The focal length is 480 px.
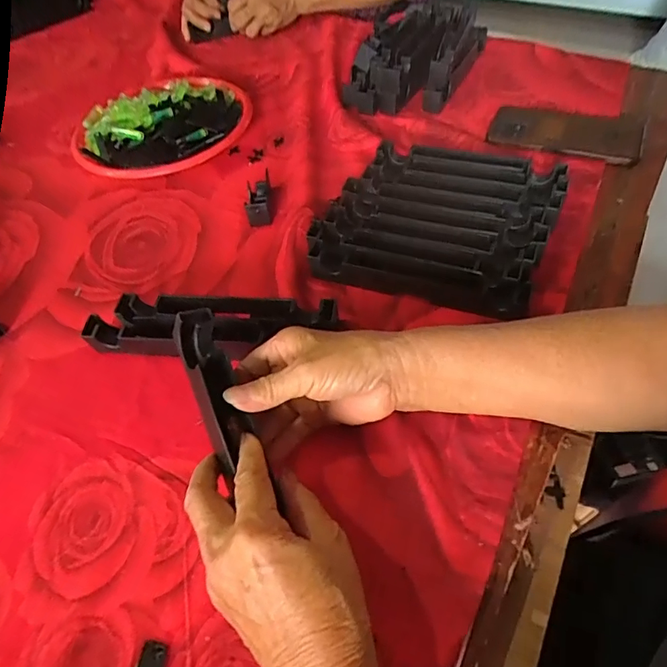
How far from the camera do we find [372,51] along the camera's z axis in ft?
1.965

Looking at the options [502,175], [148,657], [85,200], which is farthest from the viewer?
[85,200]

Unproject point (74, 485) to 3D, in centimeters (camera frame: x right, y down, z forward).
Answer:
(-19.4, 11.4, 36.2)

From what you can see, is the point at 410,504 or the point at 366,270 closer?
the point at 410,504

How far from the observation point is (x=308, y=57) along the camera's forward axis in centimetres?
72.7

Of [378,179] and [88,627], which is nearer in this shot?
[88,627]

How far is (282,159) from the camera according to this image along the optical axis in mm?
578

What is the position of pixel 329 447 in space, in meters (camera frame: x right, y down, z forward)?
(-0.003, 0.084, 0.356)

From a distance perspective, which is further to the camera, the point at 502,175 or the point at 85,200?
the point at 85,200

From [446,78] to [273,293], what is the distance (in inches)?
14.62

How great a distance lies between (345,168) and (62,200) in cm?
33.6

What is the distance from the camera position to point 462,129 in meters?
0.582

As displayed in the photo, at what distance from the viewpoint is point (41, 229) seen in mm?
549

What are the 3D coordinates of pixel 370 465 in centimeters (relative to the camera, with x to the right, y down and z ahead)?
(2.7, 9.5, 34.6)

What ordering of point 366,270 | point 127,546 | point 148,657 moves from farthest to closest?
point 366,270, point 127,546, point 148,657

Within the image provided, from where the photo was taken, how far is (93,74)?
0.769 metres

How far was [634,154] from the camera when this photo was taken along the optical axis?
1.710ft

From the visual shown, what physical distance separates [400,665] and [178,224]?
45.6 cm

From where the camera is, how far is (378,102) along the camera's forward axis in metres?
0.634

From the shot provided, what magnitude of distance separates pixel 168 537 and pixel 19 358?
0.236 metres

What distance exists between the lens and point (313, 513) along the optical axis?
0.285 metres

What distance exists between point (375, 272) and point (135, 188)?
32.4 centimetres

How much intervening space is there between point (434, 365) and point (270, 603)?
6.81 inches
